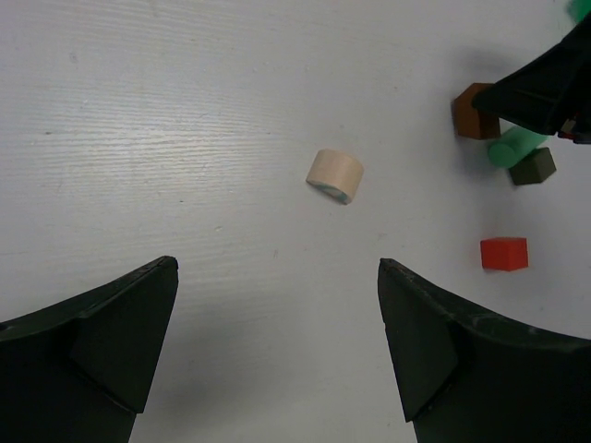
Q: How much jaw opening does the cream block at pixel [334, 174] require? No need to be exact.
A: approximately 4 cm
Q: Work out which of the dark grey-brown block at pixel [532, 167] and the cream block at pixel [334, 174] is closer to the camera.
A: the cream block
Q: Give me the range from the camera to the pale green block at pixel [518, 146]. No need to be exact.
A: approximately 35 cm
Q: How far off is the cream block at pixel [334, 174] from the pale green block at pixel [518, 146]? No need to be exact.
A: approximately 21 cm
Q: How wide is the dark grey-brown block at pixel [532, 167] where the fingers would close on it? No need to be exact.
A: approximately 3 cm
